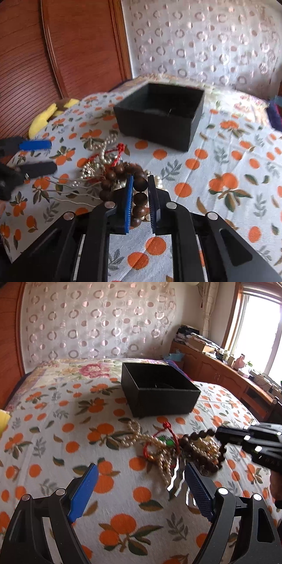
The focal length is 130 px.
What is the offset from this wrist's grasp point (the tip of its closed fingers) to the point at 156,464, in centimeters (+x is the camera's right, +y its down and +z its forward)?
(1.9, 1.4, 4.3)

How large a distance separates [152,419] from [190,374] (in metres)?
1.831

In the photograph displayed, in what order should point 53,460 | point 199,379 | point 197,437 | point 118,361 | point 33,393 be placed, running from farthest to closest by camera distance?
point 199,379 > point 118,361 > point 33,393 > point 197,437 > point 53,460

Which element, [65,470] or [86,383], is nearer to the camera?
[65,470]

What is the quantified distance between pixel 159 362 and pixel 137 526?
153.2cm

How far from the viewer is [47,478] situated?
128 millimetres

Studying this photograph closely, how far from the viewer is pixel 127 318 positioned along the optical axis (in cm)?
152.2

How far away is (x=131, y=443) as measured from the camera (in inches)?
7.42

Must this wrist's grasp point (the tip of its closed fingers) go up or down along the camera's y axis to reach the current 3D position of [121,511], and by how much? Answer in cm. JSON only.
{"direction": "down", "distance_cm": 5.4}

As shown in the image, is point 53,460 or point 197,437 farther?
point 197,437

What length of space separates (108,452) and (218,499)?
147 mm

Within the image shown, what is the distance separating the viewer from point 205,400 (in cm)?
33.2

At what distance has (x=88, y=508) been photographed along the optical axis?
0.380 ft

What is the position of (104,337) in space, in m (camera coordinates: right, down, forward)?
(-0.543, -1.277, 1.648)

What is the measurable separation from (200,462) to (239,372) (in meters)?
1.504

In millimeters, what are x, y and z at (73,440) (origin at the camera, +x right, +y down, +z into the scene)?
(-99, 25, 178)

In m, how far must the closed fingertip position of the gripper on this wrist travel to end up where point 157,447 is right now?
0.060

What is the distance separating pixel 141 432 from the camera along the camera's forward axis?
8.32 inches

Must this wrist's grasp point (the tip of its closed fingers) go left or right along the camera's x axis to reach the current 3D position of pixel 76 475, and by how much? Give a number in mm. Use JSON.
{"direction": "left", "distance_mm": 80}

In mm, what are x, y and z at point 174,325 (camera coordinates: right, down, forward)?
(565, -1670, 1758)

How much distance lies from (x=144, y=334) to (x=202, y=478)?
222.1cm

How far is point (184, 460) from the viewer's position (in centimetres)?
18.2

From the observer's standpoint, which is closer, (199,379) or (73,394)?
(73,394)

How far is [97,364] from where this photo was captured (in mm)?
1103

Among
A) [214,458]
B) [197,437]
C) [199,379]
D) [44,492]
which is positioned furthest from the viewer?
[199,379]

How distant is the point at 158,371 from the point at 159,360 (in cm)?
129.1

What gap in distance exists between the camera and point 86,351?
66.65 inches
